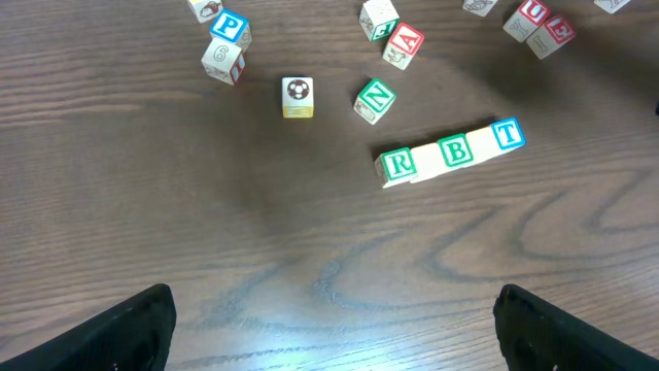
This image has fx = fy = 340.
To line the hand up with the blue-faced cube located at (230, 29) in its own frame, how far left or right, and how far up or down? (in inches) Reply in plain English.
The in-plane displacement from the gripper axis to the blue-faced cube located at (230, 29) amounts to 4.0 inches left and 2.6 inches up.
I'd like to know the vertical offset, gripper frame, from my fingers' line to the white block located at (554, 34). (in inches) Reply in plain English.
Nudge it 2.4 inches up.
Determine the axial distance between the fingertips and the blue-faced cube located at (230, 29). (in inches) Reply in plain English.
Approximately 11.5 inches.
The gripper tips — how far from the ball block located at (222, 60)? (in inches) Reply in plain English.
Around 11.6 inches, I'd say.
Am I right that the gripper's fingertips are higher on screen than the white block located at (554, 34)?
No.
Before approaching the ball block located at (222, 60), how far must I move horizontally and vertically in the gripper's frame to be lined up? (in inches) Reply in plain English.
The sideways and vertical offset from the gripper's axis to the ball block located at (222, 60) is 4.2 inches left and 1.5 inches up.
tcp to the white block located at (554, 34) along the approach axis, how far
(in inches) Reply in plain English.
The white block located at (554, 34) is 13.1 inches ahead.
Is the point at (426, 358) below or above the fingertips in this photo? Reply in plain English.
The point at (426, 358) appears below the fingertips in the photo.
